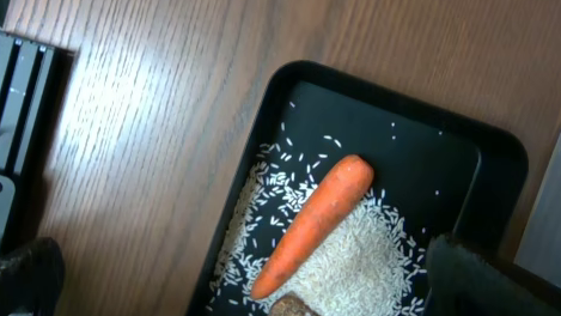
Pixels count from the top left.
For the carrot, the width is 2.7 cm.
